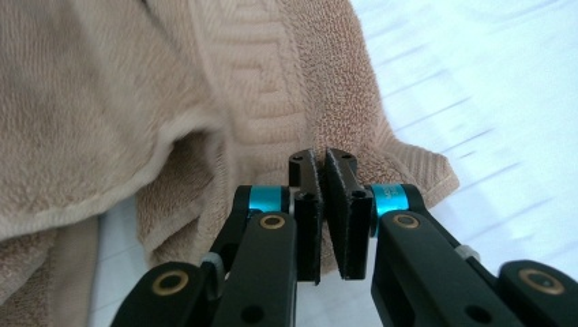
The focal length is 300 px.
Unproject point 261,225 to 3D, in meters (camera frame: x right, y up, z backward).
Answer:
(-0.006, -0.015, -0.069)

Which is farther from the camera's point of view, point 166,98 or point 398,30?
point 398,30

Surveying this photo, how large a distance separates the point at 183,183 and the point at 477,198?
0.426 feet

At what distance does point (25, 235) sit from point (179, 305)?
8.7 centimetres

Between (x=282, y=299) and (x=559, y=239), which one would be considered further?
(x=559, y=239)

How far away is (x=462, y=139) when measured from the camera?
0.14 m

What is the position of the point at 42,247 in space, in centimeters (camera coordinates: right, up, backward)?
(-8.5, -2.9, -10.1)

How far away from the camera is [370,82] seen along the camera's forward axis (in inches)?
5.20

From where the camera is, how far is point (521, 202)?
0.13 metres

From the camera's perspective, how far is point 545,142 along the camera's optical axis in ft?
0.47

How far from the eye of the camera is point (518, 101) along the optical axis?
15.1 cm

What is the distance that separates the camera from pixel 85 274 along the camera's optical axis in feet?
0.35

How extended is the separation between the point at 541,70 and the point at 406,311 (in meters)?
0.17

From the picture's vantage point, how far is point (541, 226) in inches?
5.06

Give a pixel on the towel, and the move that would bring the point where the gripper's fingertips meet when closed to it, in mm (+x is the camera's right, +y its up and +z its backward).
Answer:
[225,82], offset (-37, 43, -21)

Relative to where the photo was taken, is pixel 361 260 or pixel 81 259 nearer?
pixel 361 260

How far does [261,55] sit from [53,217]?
0.10 meters

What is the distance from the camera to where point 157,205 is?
11.6 cm
